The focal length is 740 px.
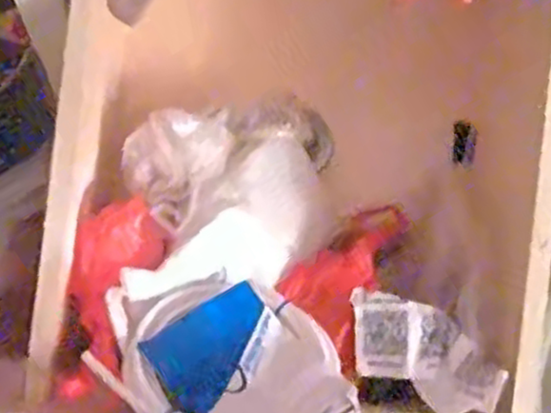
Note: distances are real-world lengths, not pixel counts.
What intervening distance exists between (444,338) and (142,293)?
0.23 m

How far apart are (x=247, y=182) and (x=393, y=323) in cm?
16.2

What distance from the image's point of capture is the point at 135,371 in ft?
1.64

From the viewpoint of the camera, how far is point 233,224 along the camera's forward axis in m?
0.57

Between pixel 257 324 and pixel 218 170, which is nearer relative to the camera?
pixel 257 324

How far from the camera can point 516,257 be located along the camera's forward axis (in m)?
0.54

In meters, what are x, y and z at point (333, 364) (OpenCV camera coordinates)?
(0.041, 0.111, 0.516)

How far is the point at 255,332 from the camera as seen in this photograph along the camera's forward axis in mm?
532

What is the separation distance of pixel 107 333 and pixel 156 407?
0.07 meters

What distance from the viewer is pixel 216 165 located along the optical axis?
23.49 inches

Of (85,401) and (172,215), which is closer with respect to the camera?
(85,401)

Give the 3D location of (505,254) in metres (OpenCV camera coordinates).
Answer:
(0.170, 0.036, 0.549)

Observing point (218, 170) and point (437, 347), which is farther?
point (218, 170)

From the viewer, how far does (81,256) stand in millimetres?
557

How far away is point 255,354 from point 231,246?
95 mm

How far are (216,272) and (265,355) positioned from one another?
0.269 feet

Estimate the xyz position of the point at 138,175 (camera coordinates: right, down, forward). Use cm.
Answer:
(-10.7, -2.4, 57.2)

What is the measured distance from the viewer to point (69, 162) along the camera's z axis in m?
0.56

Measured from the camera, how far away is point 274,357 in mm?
519

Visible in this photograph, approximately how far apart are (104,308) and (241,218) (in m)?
0.13

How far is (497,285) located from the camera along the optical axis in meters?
0.54
